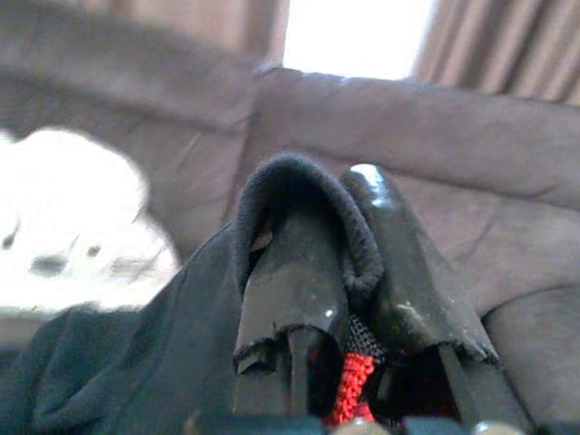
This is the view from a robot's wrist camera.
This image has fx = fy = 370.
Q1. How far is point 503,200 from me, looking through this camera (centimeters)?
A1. About 84.5 cm.

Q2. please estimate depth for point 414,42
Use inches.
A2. The camera is 37.8 in from point 414,42.

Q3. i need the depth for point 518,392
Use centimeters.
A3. Point 518,392 sits about 69.9 cm away.

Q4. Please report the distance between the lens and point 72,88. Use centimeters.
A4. 90.4 cm.

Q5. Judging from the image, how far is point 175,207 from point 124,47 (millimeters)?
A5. Just about 403 mm.

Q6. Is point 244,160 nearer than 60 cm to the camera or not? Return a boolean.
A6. False

